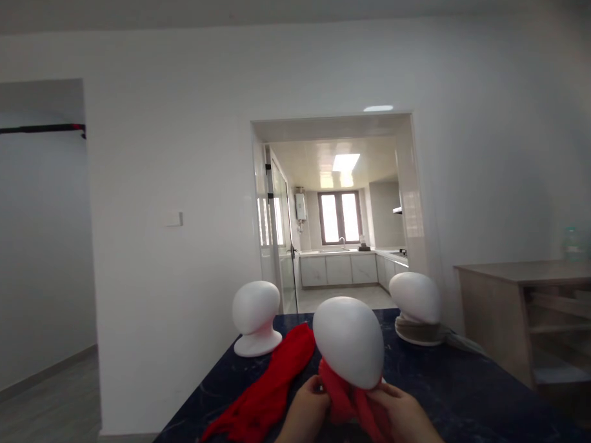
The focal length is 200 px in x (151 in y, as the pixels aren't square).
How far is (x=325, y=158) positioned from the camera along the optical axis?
10.259 feet

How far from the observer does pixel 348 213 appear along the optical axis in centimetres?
449.9

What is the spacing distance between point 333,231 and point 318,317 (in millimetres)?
4250

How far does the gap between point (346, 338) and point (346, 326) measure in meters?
0.029

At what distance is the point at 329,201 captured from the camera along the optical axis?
452.2 cm

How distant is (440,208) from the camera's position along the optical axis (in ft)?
3.086

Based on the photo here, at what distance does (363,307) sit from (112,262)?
1.297 m

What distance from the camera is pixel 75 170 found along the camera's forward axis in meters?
1.282

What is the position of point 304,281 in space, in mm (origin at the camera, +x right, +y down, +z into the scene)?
(195, 1597, 4004)

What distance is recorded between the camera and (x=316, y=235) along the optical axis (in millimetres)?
4445

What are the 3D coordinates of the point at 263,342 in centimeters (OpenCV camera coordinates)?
(-10.8, 54.8, 68.9)

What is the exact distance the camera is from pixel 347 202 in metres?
4.422

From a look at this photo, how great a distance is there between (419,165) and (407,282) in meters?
0.759

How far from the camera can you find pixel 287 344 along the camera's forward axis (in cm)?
68.9

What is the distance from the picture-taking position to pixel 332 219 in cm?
458.2

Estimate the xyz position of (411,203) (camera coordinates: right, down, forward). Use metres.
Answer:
(0.652, -0.134, 1.071)
